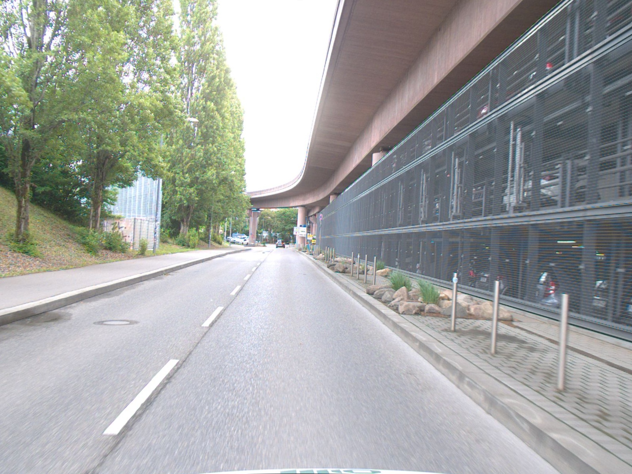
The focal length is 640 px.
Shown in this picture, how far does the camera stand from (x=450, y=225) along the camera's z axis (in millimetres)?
20273

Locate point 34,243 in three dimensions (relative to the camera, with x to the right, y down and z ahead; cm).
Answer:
(-1124, 27, 2517)

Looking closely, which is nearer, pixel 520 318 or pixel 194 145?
pixel 520 318

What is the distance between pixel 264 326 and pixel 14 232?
19114mm

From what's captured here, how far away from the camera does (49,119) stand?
24290 millimetres

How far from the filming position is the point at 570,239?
38.8 ft

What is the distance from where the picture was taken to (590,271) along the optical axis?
1101cm

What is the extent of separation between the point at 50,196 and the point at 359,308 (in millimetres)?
27464

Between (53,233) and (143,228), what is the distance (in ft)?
44.8

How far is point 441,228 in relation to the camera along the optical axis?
2148 centimetres

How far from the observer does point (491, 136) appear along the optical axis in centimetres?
1677

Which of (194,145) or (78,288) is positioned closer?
(78,288)

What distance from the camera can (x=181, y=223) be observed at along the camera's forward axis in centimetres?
6402

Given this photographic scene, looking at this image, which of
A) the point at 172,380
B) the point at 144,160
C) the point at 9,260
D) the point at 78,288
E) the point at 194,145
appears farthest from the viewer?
the point at 194,145

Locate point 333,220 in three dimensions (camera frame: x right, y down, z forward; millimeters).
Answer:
(2001, -1759, 72202)

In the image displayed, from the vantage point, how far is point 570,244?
466 inches

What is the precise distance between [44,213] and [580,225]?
29564 mm

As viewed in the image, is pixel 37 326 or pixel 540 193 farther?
pixel 540 193

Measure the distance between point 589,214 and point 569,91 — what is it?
3.30 m

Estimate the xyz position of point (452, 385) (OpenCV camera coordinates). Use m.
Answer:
(1.51, 1.56, 7.09)

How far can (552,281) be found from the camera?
12498mm

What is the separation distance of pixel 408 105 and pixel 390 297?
19.9m

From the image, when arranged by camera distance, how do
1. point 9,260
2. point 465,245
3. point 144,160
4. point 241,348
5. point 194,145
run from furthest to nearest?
point 194,145
point 144,160
point 9,260
point 465,245
point 241,348
